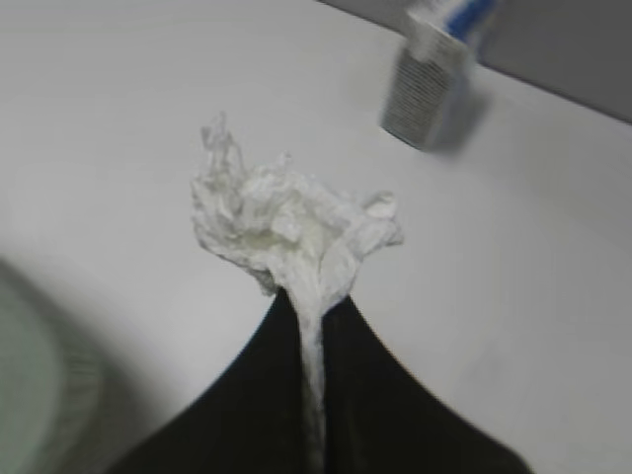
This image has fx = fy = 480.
Checking: how far is the surface at <487, 78> from the surface at <68, 308>?
[A] 19.1cm
[B] 31.5cm
[B]
Work out whether the surface at <487, 78> or the surface at <183, 252> is the more distant one.
[A] the surface at <183, 252>
[B] the surface at <487, 78>
[B]
Pick the nearer of the surface at <68, 308> and the surface at <406, 144>.
[A] the surface at <406, 144>
[B] the surface at <68, 308>
[B]
The surface at <163, 246> is how far from the camera?
[A] 29.4cm
[B] 94.9cm
[C] 52.8cm
[A]
how far is it the surface at <163, 246> to the surface at <406, 144>
[A] 37.2cm
[B] 17.1cm
[C] 7.9cm
[B]
Tell me how far into the scene the surface at <14, 230> sits, measured from the camera.
[A] 29.4cm
[B] 15.5cm
[A]
How far do you reckon the surface at <496, 220> is from the surface at <183, 252>?
[A] 9.2cm
[B] 19.8cm
[C] 4.3cm
[B]
Depth of the surface at <496, 220> from the viewer?
[A] 54.3cm
[B] 31.2cm
[B]
